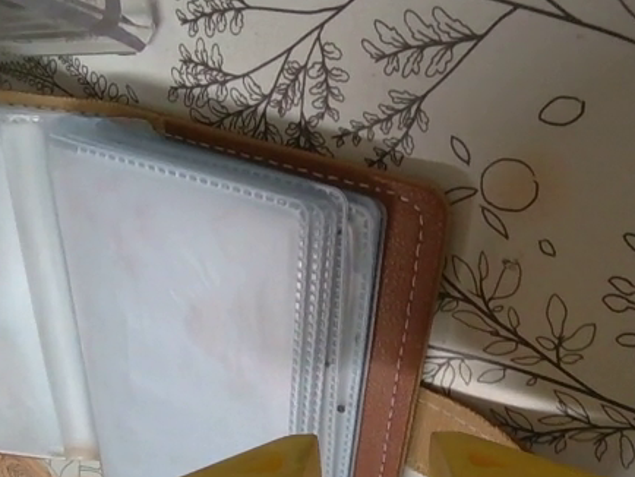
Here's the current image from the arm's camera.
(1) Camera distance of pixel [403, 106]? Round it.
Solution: 9cm or so.
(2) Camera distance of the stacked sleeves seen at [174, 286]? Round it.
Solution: 11cm or so.
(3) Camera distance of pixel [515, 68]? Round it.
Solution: 8cm or so.
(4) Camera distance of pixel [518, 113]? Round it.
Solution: 8cm or so.
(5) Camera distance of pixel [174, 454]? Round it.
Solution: 13cm or so.
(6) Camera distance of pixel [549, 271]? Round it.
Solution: 9cm or so.
